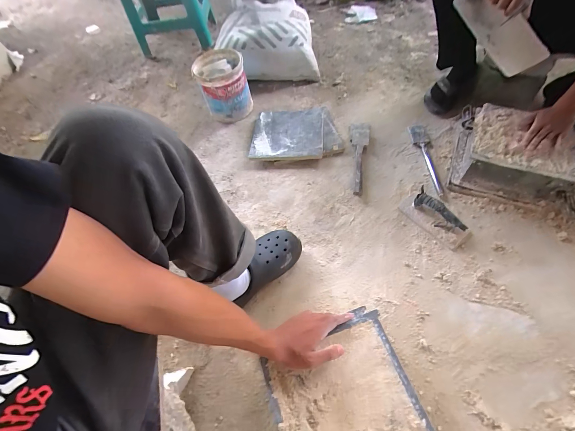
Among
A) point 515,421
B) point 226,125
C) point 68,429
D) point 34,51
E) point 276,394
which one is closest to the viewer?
point 68,429

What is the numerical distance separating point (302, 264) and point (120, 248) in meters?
0.502

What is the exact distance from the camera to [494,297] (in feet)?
2.106

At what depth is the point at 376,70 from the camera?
1154 millimetres

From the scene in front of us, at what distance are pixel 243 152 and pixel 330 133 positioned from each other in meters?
0.319

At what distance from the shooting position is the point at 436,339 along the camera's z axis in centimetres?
60.1

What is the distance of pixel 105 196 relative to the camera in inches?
10.13

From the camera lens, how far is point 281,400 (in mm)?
453

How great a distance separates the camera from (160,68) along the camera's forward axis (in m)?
1.271

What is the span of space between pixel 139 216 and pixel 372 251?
0.600 meters

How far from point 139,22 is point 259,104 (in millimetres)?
794

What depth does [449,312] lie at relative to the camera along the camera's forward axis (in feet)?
2.074

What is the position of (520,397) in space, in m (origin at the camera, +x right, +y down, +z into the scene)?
(0.477, 0.372, 0.551)

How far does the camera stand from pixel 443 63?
1005 mm

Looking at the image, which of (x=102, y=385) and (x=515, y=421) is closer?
(x=102, y=385)

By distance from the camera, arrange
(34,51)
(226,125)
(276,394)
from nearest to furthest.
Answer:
1. (276,394)
2. (226,125)
3. (34,51)

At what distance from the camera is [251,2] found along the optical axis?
3.499 feet

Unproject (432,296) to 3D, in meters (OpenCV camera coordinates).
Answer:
(0.351, 0.197, 0.653)

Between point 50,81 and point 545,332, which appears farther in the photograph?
point 50,81

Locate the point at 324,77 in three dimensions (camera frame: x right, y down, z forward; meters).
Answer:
(0.171, -0.629, 1.229)

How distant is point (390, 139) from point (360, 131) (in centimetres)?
11.9

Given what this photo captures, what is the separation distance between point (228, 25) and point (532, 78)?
1.096 m

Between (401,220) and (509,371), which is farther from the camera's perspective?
(401,220)
